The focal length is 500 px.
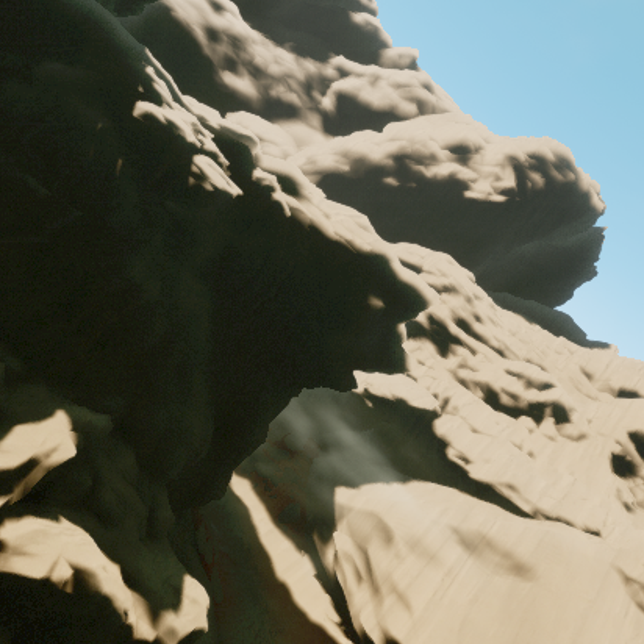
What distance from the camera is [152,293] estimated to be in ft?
52.1

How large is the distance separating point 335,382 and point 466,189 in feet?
168

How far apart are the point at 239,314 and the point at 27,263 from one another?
940cm

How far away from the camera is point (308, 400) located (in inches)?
1631

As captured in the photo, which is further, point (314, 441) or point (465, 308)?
point (465, 308)

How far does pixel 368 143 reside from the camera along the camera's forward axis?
70417 mm

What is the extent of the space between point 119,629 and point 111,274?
8967mm

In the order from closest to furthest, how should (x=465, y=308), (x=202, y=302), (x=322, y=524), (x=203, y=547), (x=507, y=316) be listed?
1. (x=202, y=302)
2. (x=203, y=547)
3. (x=322, y=524)
4. (x=465, y=308)
5. (x=507, y=316)

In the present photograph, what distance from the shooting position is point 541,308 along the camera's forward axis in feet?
216

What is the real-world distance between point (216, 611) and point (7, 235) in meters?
19.3

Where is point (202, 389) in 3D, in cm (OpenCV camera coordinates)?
(-456, 254, 1880)

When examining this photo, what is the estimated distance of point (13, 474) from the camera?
10.00 meters

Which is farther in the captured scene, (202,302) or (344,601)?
(344,601)

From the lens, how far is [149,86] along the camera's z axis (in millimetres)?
16286

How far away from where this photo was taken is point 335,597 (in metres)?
30.7

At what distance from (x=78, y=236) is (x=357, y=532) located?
24.1m

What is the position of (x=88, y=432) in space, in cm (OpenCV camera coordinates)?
(-580, 271, 1218)

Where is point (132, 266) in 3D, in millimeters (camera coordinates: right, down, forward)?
(-5784, -1701, 14810)

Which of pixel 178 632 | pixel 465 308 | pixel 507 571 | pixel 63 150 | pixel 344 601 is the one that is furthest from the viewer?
pixel 465 308

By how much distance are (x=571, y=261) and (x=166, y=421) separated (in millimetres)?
78435

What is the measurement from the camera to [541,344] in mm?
54519

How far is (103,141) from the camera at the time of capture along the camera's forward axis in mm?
14044

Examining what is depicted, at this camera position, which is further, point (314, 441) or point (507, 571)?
point (314, 441)
